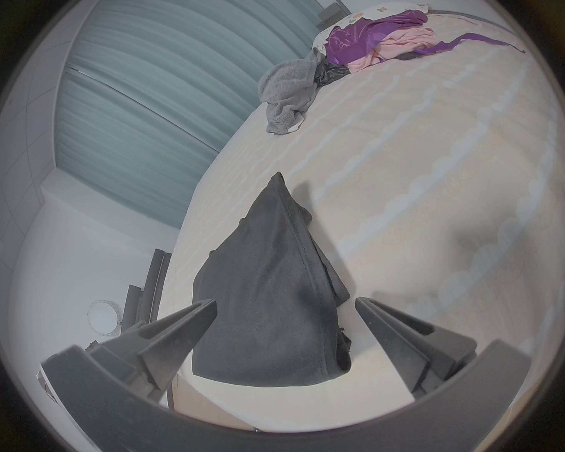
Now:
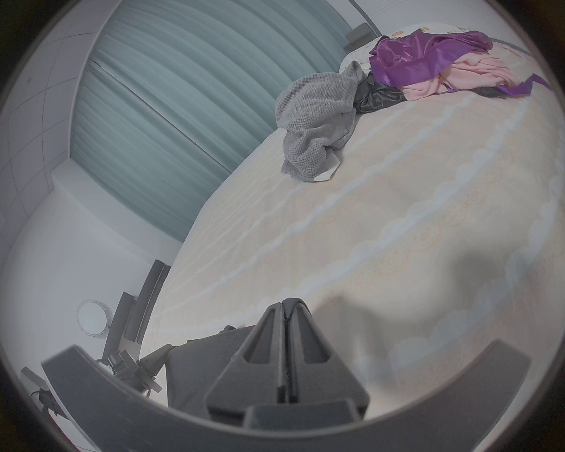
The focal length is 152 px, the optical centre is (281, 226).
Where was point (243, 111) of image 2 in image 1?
[225, 93]
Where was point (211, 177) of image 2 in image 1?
[202, 160]
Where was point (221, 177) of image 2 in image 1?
[211, 158]
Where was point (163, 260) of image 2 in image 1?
[163, 248]
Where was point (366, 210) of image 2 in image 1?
[314, 136]
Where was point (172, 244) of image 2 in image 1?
[169, 232]
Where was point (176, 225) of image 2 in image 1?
[171, 213]
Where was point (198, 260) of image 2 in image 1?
[205, 217]
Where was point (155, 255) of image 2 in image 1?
[155, 244]
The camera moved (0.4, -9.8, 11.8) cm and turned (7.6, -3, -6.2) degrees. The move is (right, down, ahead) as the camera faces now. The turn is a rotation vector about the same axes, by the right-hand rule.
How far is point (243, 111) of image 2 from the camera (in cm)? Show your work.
Match in image 1: (225, 93)
Lens distortion: too large to triangulate
Estimated depth: about 107.7 cm
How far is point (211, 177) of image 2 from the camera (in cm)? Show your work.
Match in image 1: (202, 160)
Lens distortion: too large to triangulate
Estimated depth: about 149.1 cm
